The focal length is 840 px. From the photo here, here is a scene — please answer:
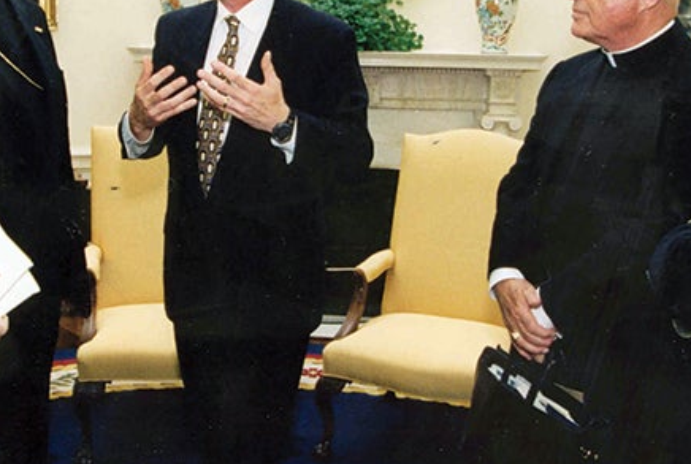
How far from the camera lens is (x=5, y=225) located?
5.60 feet

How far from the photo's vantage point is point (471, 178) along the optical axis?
2696 mm

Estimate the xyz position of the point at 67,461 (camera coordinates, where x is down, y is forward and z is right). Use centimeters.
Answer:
(70, 251, -85)

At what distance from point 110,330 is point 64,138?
0.87m

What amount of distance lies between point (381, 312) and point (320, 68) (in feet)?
3.91

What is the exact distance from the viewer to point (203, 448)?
6.65 ft

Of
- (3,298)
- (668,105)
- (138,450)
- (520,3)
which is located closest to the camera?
(3,298)

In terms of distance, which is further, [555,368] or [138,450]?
[138,450]

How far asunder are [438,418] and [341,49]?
153 cm

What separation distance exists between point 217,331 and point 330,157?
0.49 m

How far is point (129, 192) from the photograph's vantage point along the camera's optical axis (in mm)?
2689

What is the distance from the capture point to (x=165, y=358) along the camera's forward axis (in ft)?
7.92

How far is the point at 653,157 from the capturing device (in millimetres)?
1667

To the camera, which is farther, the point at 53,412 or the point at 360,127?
the point at 53,412

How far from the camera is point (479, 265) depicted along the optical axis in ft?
8.85

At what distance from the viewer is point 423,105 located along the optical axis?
2735 millimetres

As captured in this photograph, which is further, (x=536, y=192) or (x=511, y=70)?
(x=511, y=70)

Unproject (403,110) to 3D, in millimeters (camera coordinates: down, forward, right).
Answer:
(-405, 2787, 185)

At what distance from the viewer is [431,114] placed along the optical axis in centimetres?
275

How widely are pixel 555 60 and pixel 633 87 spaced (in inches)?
20.8

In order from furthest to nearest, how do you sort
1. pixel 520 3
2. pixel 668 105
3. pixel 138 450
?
pixel 138 450 → pixel 520 3 → pixel 668 105

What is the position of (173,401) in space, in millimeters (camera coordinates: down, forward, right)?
(609, 2981, -623)

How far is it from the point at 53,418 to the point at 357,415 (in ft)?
3.40
